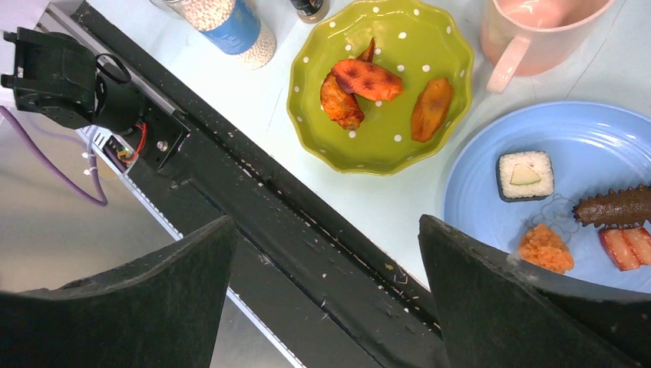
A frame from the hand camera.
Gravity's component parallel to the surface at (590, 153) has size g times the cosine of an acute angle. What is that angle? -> About 83 deg.
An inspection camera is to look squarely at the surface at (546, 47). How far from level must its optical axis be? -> About 3 deg.
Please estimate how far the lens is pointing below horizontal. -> About 69 deg.
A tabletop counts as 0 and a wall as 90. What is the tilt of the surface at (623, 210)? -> About 14 deg.
